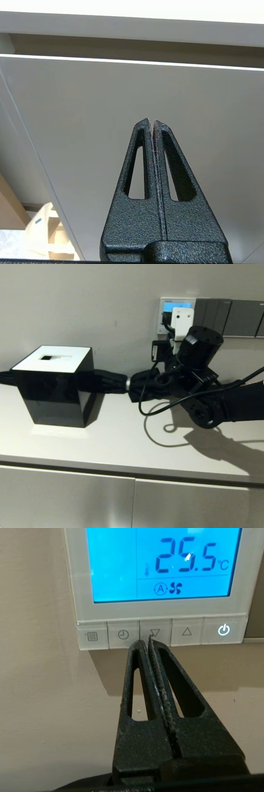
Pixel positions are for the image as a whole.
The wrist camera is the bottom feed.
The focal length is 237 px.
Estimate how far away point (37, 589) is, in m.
0.120
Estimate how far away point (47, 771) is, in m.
0.194
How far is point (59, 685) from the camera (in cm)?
15.0
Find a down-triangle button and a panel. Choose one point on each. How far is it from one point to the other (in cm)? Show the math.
Down-triangle button: pixel (155, 633), depth ≈ 11.4 cm
Panel: pixel (161, 611), depth ≈ 10.9 cm
Offset across the image ≈ 1.0 cm
Depth offset = 11.4 − 10.9 = 0.5 cm
Total distance = √(offset across the image² + depth offset²) = √(1.0² + 0.5²) = 1.1 cm
